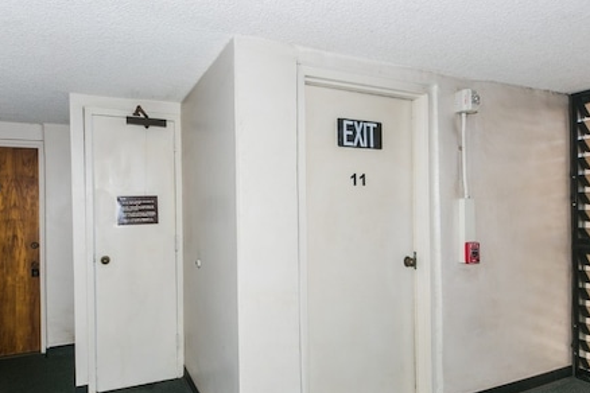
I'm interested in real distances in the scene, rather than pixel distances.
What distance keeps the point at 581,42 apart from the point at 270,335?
2454 millimetres

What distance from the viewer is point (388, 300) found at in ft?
8.54

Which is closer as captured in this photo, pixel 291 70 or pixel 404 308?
pixel 291 70

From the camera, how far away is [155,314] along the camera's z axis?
3.11 metres

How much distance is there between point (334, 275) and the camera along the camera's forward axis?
241cm

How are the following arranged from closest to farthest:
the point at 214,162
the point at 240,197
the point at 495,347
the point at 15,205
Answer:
1. the point at 240,197
2. the point at 214,162
3. the point at 495,347
4. the point at 15,205

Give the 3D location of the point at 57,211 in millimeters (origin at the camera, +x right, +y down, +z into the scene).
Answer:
(-2565, 171, 3859)

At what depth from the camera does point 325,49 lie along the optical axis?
2.27m

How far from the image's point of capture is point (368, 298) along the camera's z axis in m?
2.53

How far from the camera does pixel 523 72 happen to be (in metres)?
2.81

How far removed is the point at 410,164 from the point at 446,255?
683 mm

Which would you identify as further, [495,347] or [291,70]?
[495,347]

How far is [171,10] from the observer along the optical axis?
172 centimetres

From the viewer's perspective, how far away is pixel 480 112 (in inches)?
115

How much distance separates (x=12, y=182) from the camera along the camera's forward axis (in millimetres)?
3723

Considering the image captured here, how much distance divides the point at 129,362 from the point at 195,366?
640 mm

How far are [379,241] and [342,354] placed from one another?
79 cm

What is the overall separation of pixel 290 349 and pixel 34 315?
3203 mm

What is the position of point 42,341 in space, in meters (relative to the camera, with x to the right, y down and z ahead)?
(-2.67, 1.53, 3.71)

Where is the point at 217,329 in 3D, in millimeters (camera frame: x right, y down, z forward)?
(-497, 847, 2313)

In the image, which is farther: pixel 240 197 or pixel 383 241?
pixel 383 241

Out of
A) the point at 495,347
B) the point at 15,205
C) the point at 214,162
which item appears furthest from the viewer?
the point at 15,205

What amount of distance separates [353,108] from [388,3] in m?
0.82
